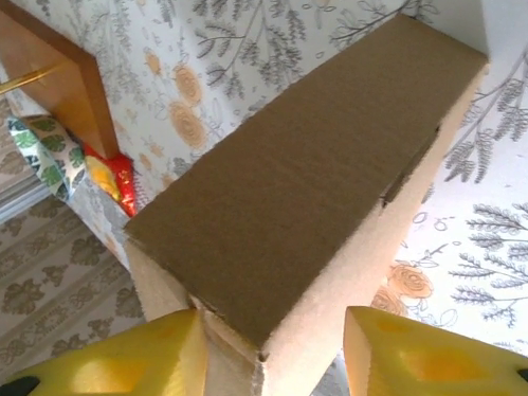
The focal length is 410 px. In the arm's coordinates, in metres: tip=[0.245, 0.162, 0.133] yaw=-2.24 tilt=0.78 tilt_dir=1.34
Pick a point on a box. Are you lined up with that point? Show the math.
Box: at (322, 182)
Where the gripper would land if lowered vertically: (277, 328)
Offset right in the image: about -0.009 m (measured parallel to the ground, though from here the point appears right of the landing spot)
Offset up in the image: about 0.018 m
Image right, in the arm's axes = (cos(yaw), sin(yaw)) = (cos(-2.24), sin(-2.24)) = (-0.620, -0.784)
Image up, in the arm's axes = (-sin(yaw), cos(yaw)) = (0.784, -0.620)
Move = offset right * image right + offset up * image up = -0.009 * (-0.620, -0.784) + 0.018 * (0.784, -0.620) = (0.020, -0.004) m
Goal = tip + move = (0.245, 0.162) + (0.020, -0.004) = (0.265, 0.158) m
Distance to move = sqrt(0.020^2 + (-0.004)^2) = 0.02040 m
Lined up (within 0.02 m)? 0.02040 >= 0.02, so no
